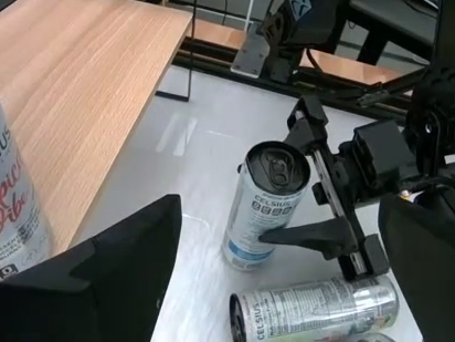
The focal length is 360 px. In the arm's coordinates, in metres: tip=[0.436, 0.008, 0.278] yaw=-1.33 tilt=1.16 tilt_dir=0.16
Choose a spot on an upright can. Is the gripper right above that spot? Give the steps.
Upright can: pixel (263, 207)
Spot straight below the gripper: below the image
Error right in the image ~ 0.031 m
Error up in the image ~ 0.113 m
Image right, in the arm's axes = (cos(yaw), sin(yaw)) = (cos(-1.33), sin(-1.33)) = (0.238, -0.971)
Image up, in the arm's axes = (-sin(yaw), cos(yaw)) = (0.971, 0.238)
Move = error right * image right + error up * image up = 0.031 * (0.238, -0.971) + 0.113 * (0.971, 0.238) = (0.117, -0.003) m
New position = tip + move = (0.436, 0.008) + (0.117, -0.003) = (0.553, 0.005) m
Distance to move = sqrt(0.117**2 + (-0.003)**2) = 0.117 m
Lined up (within 0.02 m)? 0.117 >= 0.02, so no
